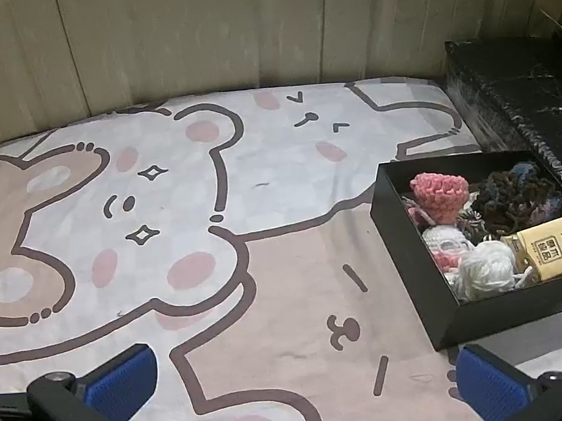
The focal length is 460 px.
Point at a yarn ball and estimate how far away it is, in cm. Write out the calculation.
Location: (441, 194)
Edge pixels: (415, 198), (468, 198)
Size in pixels = 468 − 415 = 53 px
Actual size ≈ 4.8 cm
Distance = focal length × actual size ÷ size in pixels = 460 × 4.8 ÷ 53 = 41.7 cm
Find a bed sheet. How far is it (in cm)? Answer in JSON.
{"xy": [210, 230], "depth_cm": 47.3}
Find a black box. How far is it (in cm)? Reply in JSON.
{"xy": [452, 321], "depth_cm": 35.1}
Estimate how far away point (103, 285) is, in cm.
42.5
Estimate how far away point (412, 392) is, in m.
0.353
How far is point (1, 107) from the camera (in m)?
0.547
